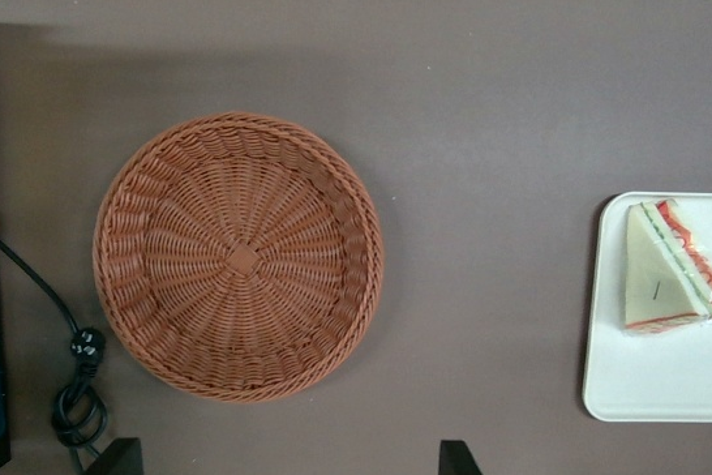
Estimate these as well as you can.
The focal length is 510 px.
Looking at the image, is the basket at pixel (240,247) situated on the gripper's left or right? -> I'm going with left.
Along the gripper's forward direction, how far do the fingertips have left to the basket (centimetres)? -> 39.4 centimeters in the pointing direction.
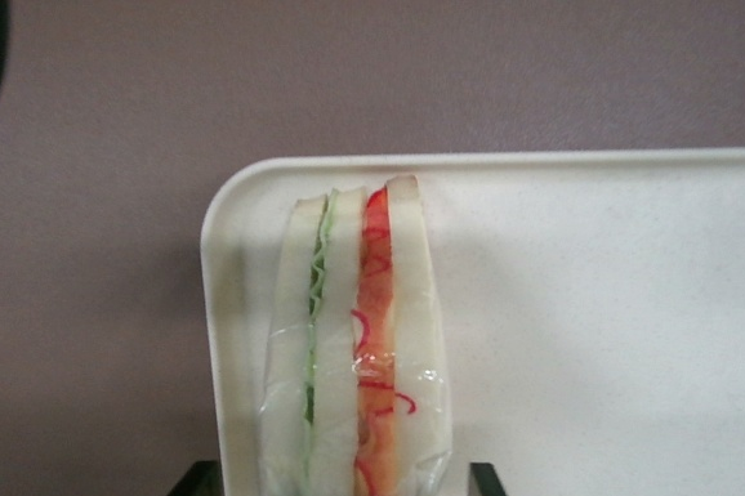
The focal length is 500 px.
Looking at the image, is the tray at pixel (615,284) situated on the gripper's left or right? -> I'm going with right.
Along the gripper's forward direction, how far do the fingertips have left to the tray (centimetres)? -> 3.1 centimeters in the pointing direction.
